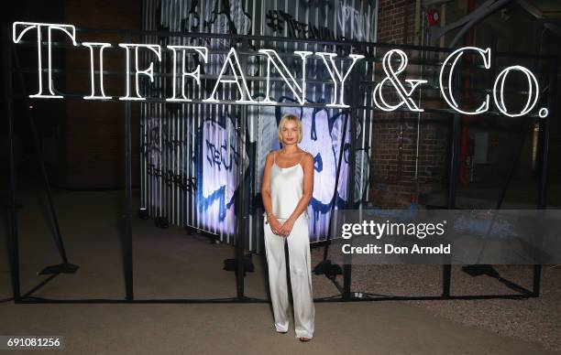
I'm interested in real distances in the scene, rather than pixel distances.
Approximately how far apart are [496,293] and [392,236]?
2.33 metres

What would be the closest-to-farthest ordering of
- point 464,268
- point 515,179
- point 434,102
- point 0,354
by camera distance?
point 0,354 → point 464,268 → point 434,102 → point 515,179

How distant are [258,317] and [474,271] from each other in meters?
3.31

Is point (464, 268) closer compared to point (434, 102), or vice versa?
point (464, 268)

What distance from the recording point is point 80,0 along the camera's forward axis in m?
12.9

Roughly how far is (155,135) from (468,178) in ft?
22.2

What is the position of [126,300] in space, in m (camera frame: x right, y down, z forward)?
(-1.68, 1.34, 4.50)

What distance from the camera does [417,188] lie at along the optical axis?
7.46 m

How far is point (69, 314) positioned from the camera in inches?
165

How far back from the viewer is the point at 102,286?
16.6 feet

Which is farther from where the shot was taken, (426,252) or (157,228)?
(157,228)

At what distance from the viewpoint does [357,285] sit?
531 cm

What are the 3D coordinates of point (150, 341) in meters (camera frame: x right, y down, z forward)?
(-1.15, 1.46, 3.66)

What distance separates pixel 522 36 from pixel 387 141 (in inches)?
242

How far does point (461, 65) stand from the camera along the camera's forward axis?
477 cm

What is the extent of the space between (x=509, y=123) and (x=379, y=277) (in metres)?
6.34

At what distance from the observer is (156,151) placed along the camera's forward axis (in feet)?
30.3

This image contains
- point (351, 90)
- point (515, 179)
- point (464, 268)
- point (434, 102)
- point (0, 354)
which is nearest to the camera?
point (0, 354)

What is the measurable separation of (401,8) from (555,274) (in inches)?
199

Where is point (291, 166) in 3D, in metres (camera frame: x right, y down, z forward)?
(0.09, -0.09, 3.63)

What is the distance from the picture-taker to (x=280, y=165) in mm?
3682

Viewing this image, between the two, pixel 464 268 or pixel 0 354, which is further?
pixel 464 268

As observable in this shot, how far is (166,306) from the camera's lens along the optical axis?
4469mm
